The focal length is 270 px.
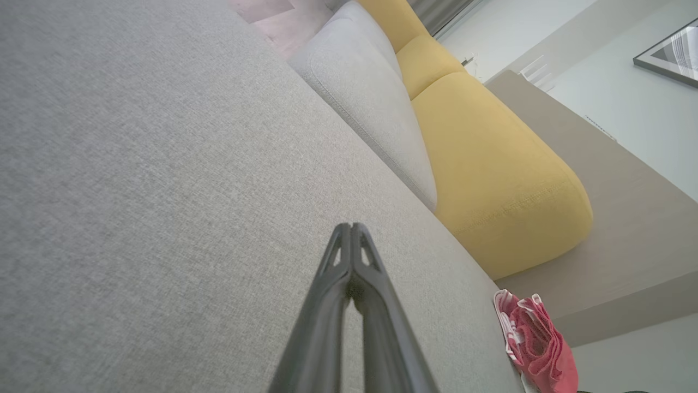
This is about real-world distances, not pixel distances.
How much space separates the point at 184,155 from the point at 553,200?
812 mm

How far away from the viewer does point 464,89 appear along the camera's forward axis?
1.253m

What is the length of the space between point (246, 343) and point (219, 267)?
0.048 meters

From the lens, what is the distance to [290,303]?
18.6 cm

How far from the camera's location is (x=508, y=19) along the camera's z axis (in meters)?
2.055

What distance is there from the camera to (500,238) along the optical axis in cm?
76.1

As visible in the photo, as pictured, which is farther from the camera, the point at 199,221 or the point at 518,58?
the point at 518,58

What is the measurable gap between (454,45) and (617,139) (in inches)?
74.22

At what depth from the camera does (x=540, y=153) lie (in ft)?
2.495

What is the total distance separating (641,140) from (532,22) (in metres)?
1.194

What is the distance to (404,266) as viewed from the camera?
0.316 meters

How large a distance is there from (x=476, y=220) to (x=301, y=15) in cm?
210.5

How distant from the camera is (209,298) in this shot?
0.151 m

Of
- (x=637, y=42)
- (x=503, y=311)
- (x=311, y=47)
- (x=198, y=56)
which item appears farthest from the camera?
(x=637, y=42)

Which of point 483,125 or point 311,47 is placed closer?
point 311,47

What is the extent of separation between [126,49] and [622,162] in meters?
1.269

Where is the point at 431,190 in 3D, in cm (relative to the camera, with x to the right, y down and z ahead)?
(24.5, -5.4, 79.3)

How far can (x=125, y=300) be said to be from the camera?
0.408 ft

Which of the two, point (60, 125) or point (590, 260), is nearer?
point (60, 125)

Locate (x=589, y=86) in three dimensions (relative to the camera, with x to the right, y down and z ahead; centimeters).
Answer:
(138.0, -70.3, 146.3)

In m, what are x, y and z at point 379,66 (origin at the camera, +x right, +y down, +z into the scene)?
(0.123, -0.574, 1.066)

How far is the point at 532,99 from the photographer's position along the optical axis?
1.348 meters

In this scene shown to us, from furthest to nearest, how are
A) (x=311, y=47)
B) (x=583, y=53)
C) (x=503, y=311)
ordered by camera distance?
(x=583, y=53), (x=311, y=47), (x=503, y=311)
